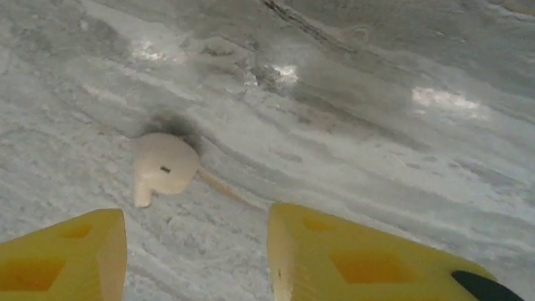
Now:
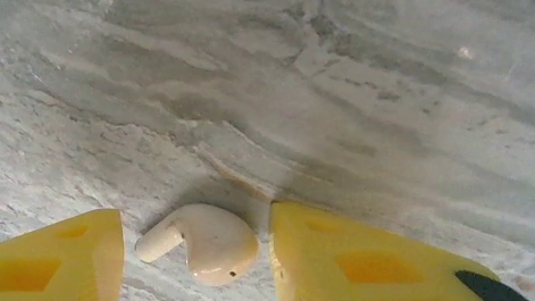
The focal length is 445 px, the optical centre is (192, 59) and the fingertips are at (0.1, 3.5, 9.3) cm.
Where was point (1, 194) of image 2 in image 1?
[44, 193]
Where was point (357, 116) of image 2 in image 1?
[286, 133]
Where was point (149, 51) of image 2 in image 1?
[153, 87]
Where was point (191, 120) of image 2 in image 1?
[180, 135]
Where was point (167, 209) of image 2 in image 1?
[163, 204]
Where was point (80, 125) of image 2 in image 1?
[105, 138]
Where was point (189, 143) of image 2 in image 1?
[178, 152]
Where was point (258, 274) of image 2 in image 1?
[232, 261]
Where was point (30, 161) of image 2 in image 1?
[67, 166]
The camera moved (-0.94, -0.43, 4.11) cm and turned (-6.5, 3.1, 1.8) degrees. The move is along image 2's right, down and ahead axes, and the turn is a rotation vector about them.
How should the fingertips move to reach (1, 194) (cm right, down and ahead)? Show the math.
In image 1: (44, 193)
Lens distortion: small
Corrected for the turn = (44, 193) rotated by (6.5, -3.1, -1.8) degrees = (25, 146)
Disparity in y = 146 − 194 = -48 px
Pixels from centre = 146 − 59 = 87 px
Depth = (focal length × move down − pixels from centre × move ahead) ÷ disparity = (445 × (-0.43) − 87 × 4.11) ÷ (-48) = (-191.35 − 357.57) ÷ (-48) = -548.92 ÷ (-48) = 11.4 cm
Right of the camera = (x − centre x) × depth ÷ focal length = (1 − 192) × 11.4 ÷ 445 = -4.9 cm
Down from the camera = (y − centre y) × depth ÷ focal length = (194 − 59) × 11.4 ÷ 445 = 3.5 cm
From the fingertips = (right, down, depth) − fingertips = (-4.9, 3.5, 11.4) − (0.1, 3.5, 9.3) = (-5.0, 0.0, 2.1) cm
Would closing now pinch that exact spot? no
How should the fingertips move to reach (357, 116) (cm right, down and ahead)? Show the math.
In image 1: (286, 133)
Lens distortion: small
Corrected for the turn = (286, 133) rotated by (6.5, -3.1, -1.8) degrees = (262, 79)
Disparity in x = 262 − 357 = -95 px
Pixels from centre = 262 − 192 = 70 px
Depth = (focal length × move right − pixels from centre × move ahead) ÷ disparity = (445 × (-0.94) − 70 × 4.11) ÷ (-95) = (-418.3 − 287.7) ÷ (-95) = -706 ÷ (-95) = 7.4 cm
Right of the camera = (x − centre x) × depth ÷ focal length = (357 − 192) × 7.4 ÷ 445 = 2.7 cm
Down from the camera = (y − centre y) × depth ÷ focal length = (116 − 59) × 7.4 ÷ 445 = 0.9 cm
From the fingertips = (right, down, depth) − fingertips = (2.7, 0.9, 7.4) − (0.1, 3.5, 9.3) = (2.6, -2.6, -1.9) cm
Would closing now pinch that exact spot? no
